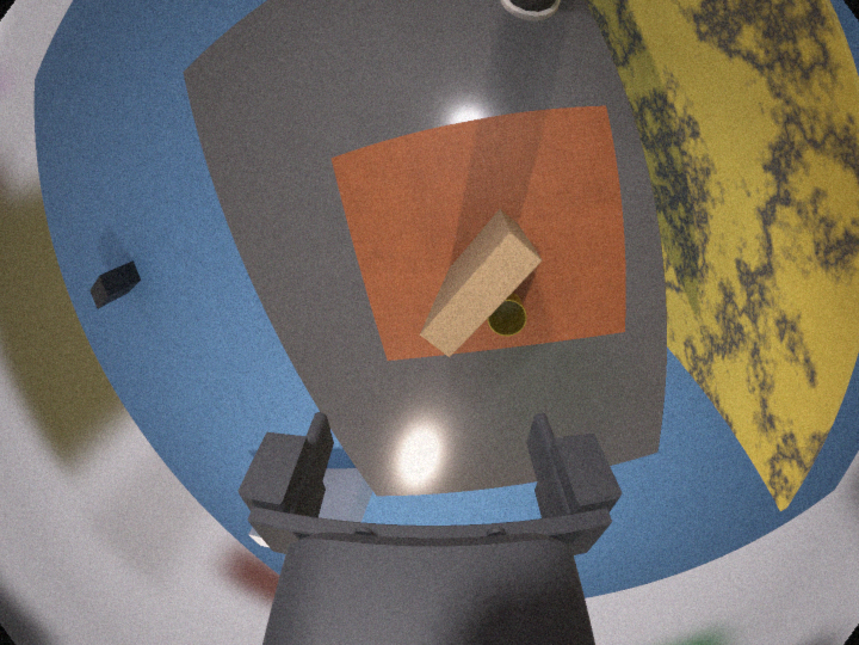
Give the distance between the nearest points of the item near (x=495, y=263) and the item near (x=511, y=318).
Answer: 1.7 inches
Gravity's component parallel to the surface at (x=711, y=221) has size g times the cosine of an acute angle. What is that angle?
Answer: 0°
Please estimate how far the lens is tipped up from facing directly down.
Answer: 27°
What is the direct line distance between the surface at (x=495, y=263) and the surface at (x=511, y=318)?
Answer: 10.8 inches
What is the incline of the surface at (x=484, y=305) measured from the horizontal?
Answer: 0°
